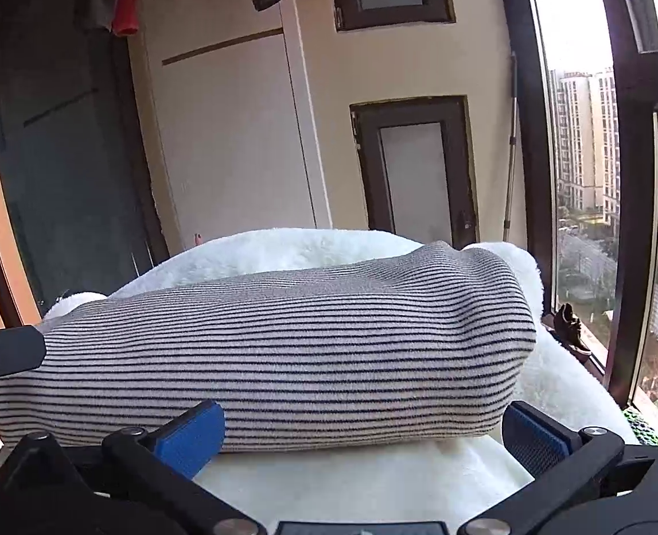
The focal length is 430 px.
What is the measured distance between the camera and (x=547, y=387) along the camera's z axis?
227mm

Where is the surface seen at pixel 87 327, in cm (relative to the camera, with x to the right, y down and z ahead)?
(-12.9, 2.9, 20.0)

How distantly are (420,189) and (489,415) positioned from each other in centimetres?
156.8

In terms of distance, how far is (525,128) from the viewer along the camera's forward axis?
147.6 centimetres

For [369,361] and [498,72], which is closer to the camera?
[369,361]

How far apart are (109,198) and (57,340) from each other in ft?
5.472

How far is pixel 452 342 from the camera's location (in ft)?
0.563

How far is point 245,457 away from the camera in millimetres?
169

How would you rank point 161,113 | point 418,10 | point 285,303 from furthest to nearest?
point 161,113 → point 418,10 → point 285,303

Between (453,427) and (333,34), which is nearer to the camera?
(453,427)

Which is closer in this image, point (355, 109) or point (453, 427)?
point (453, 427)

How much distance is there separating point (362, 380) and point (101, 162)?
1786 mm

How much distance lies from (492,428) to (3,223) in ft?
3.654

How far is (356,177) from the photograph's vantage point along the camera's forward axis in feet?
5.378

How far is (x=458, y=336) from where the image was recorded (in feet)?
0.567

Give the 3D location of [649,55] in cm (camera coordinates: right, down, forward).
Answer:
(66.7, -47.7, 64.2)

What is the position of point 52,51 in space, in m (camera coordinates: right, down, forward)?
(-1.226, -0.970, 1.413)

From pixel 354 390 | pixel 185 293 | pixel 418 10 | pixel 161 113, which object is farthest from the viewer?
pixel 161 113

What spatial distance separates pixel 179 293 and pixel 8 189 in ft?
6.810

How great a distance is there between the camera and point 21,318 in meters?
0.859

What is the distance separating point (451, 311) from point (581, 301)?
1.539 meters

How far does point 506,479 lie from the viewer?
0.168m

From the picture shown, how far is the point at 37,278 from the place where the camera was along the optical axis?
60.47 inches
